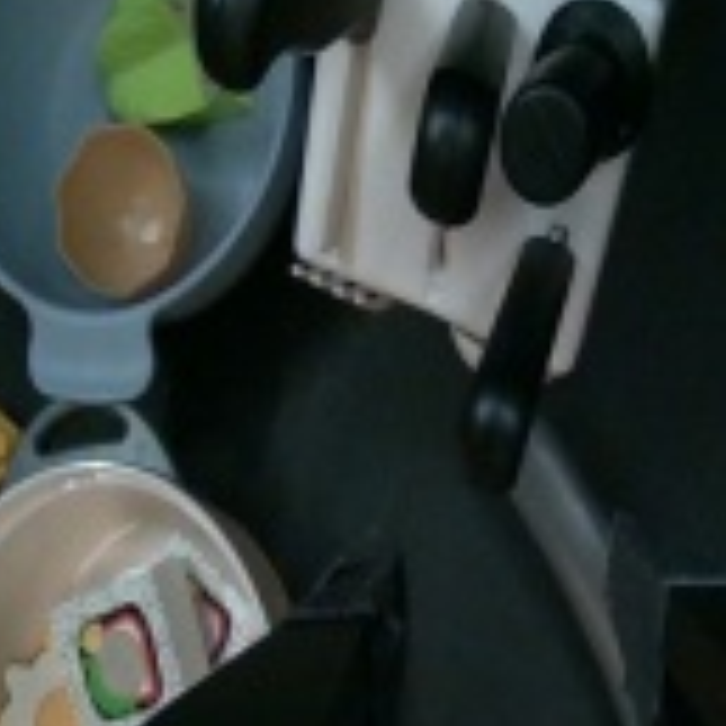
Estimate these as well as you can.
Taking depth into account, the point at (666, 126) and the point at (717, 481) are 9 cm apart.
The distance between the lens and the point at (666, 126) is 30 cm.
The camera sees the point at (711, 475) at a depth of 29 cm.
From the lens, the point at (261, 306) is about 33 cm away.
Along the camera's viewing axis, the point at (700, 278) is 29 cm out.
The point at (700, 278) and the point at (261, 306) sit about 16 cm from each other.
